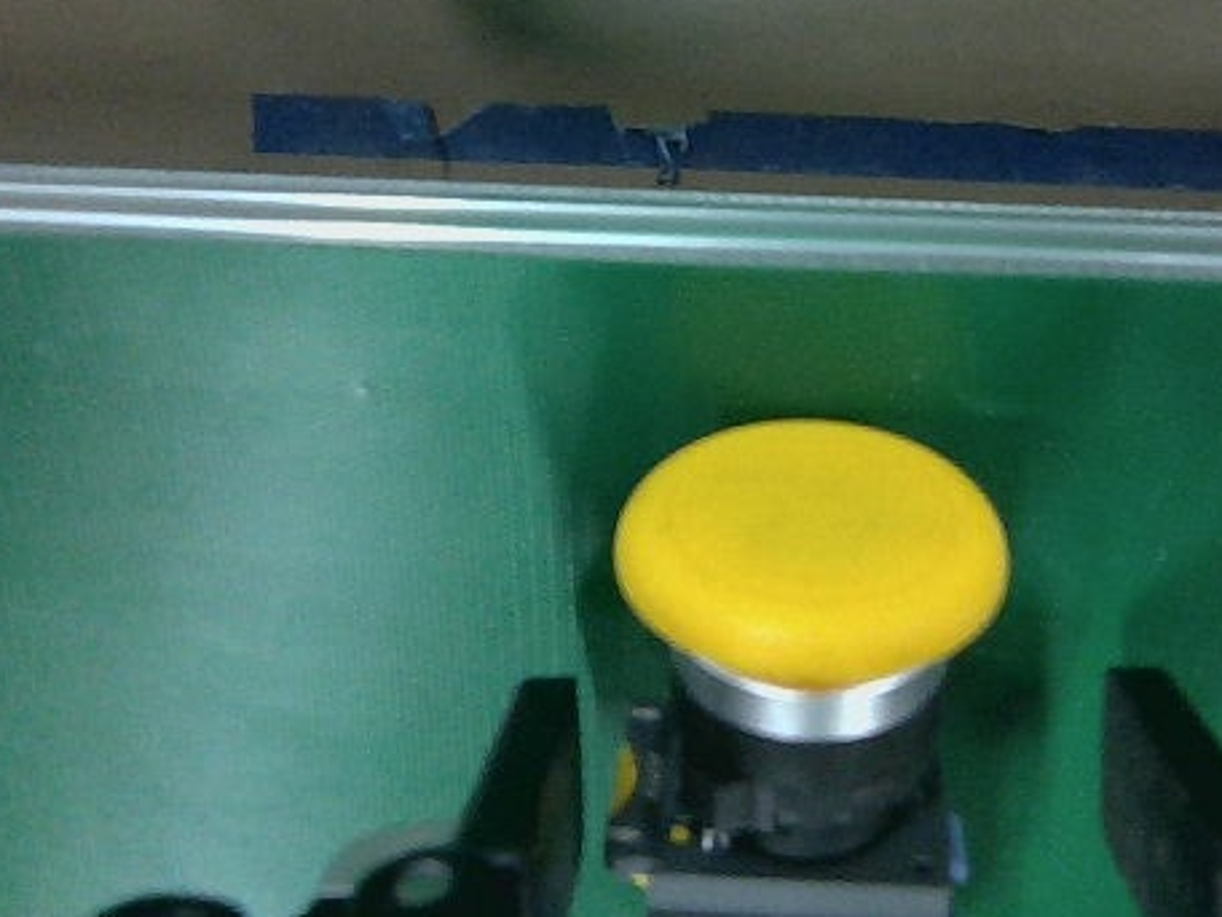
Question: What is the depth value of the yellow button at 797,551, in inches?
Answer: It's roughly 4.9 in from the lens.

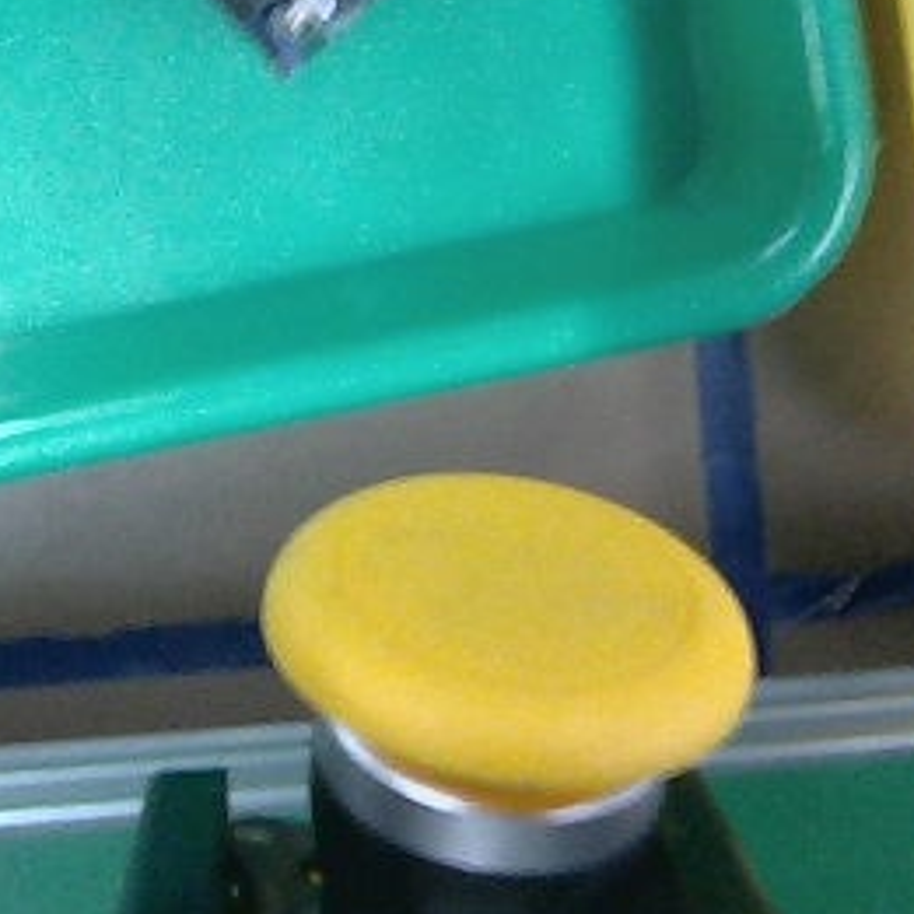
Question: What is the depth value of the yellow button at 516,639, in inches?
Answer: It's roughly 5.4 in from the lens.

